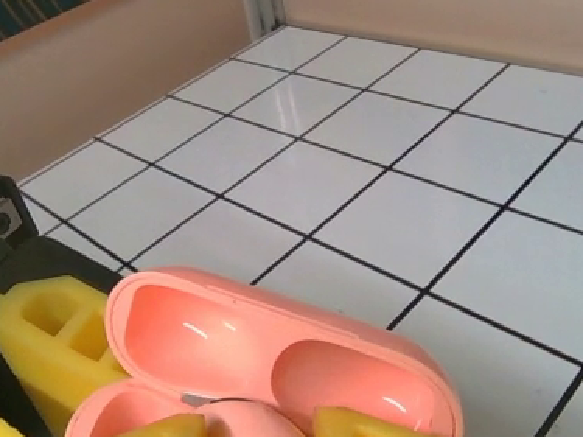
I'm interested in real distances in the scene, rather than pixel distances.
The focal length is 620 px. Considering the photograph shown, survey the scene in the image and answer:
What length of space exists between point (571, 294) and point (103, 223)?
0.360 meters

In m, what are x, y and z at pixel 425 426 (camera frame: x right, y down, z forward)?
(0.020, 0.031, 0.092)

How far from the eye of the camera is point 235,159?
56.1cm

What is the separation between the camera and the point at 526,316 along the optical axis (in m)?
0.370

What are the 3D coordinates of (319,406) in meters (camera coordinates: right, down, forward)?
(0.004, 0.027, 0.089)

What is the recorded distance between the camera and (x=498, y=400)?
1.083 ft

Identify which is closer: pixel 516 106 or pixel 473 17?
pixel 516 106

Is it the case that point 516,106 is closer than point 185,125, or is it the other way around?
point 516,106

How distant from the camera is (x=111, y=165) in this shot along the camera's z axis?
0.593m

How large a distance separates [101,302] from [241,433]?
0.180 feet

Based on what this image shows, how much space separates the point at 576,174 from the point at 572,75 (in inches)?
6.03

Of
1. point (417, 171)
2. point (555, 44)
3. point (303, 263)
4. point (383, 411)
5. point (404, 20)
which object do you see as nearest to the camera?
point (383, 411)

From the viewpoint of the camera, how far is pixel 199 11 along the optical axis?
0.781 meters

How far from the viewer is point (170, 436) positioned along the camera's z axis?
0.080m

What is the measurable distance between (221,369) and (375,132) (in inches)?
18.65

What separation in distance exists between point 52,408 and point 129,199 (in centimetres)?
43.0

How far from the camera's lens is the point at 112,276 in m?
0.134

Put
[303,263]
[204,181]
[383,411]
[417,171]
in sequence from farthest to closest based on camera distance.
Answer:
[204,181]
[417,171]
[303,263]
[383,411]

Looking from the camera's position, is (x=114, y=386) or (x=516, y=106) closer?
(x=114, y=386)

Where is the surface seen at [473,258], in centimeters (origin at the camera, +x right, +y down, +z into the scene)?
(11.9, 2.7, 41.4)

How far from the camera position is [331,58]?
0.692m

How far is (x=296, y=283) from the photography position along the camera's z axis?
0.422 meters
